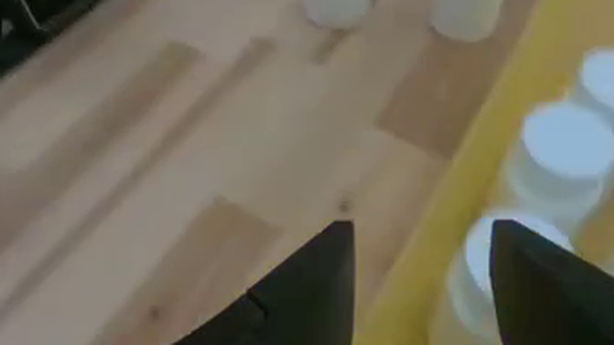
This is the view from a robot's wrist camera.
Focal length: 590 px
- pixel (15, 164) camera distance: 29.7 centimetres.
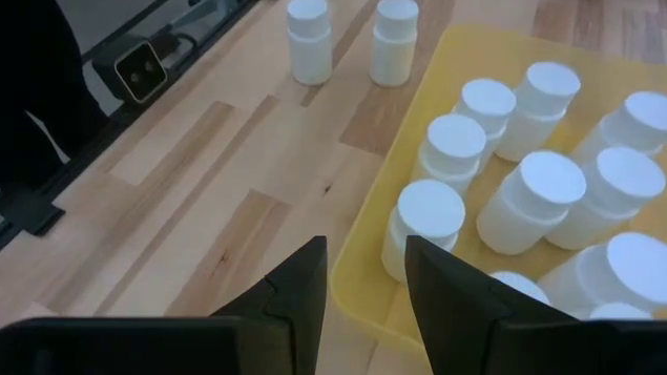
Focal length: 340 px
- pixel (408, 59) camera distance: 31.7 centimetres.
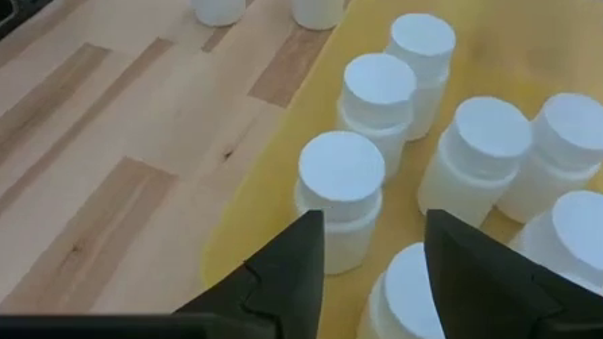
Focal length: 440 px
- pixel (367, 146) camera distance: 18.5 centimetres.
